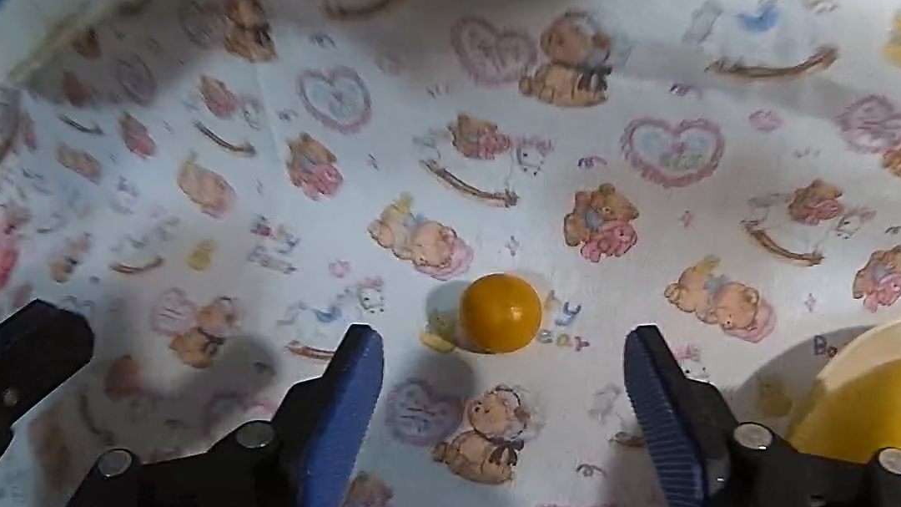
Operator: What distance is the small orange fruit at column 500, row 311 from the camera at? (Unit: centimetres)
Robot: Around 17.6 cm
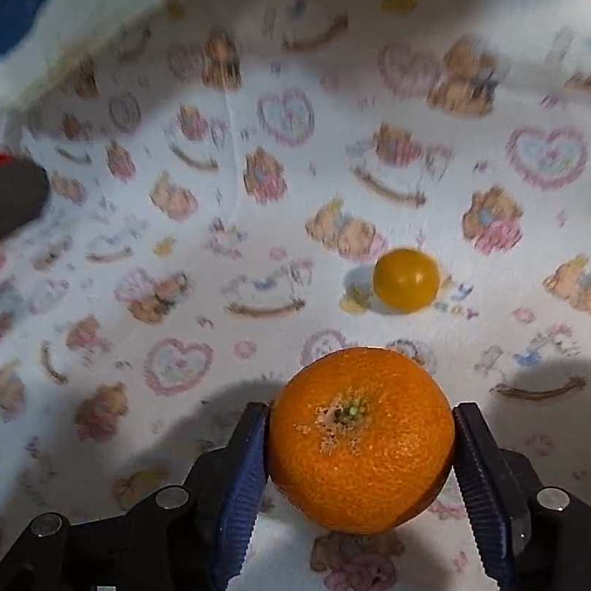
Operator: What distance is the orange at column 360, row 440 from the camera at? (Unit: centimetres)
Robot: Around 9.5 cm
